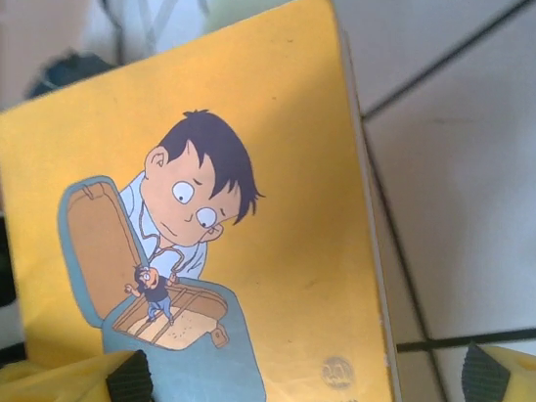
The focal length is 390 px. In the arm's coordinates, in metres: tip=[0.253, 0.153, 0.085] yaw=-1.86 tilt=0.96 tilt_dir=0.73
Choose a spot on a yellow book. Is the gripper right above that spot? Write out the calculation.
Yellow book: pixel (187, 204)
Spot straight below the gripper: (363, 349)
Offset right in the picture ~ -0.045 m
Offset up in the picture ~ 0.042 m
Picture right, in the arm's axes = (cos(yaw), sin(yaw)) = (cos(-1.86), sin(-1.86)) = (-0.285, -0.958)
Picture up, in the arm's axes = (-sin(yaw), cos(yaw)) = (0.958, -0.285)
Move = offset right * picture right + offset up * picture up = -0.045 * (-0.285, -0.958) + 0.042 * (0.958, -0.285) = (0.053, 0.031) m
New position = tip + move = (0.253, 0.153) + (0.053, 0.031) = (0.306, 0.184) m
Distance to move = sqrt(0.053**2 + 0.031**2) = 0.061 m
Lined up (within 0.02 m)? 0.061 >= 0.02, so no
